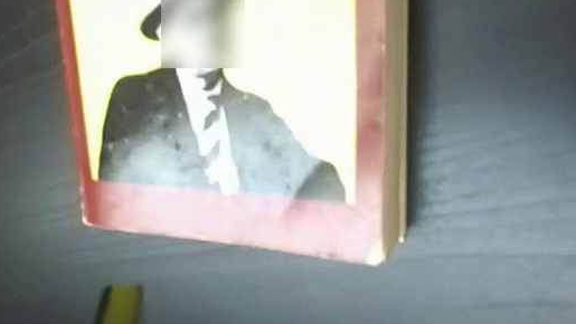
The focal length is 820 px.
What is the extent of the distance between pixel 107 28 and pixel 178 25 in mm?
25

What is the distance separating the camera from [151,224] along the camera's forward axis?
0.849 feet

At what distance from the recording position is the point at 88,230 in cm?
29.1

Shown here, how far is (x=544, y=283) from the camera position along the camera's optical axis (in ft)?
0.77

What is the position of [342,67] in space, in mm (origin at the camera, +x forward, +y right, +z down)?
(219, 14, -24)

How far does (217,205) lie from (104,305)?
0.352 feet

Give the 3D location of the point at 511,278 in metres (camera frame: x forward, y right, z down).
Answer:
(0.239, 0.063, 0.034)

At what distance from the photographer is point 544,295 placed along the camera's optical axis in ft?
0.78

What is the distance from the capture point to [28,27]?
0.906ft

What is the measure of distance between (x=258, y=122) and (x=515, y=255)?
3.19 inches

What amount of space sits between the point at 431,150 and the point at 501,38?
0.04 metres

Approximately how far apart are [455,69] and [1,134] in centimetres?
16.3

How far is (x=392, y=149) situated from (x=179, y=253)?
90 millimetres

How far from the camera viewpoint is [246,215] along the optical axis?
0.24m

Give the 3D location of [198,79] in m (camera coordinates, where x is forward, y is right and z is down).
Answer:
(0.238, -0.026, -0.023)

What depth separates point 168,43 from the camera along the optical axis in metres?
0.24

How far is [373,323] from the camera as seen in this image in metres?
0.26

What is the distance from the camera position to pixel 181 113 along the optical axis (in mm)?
243
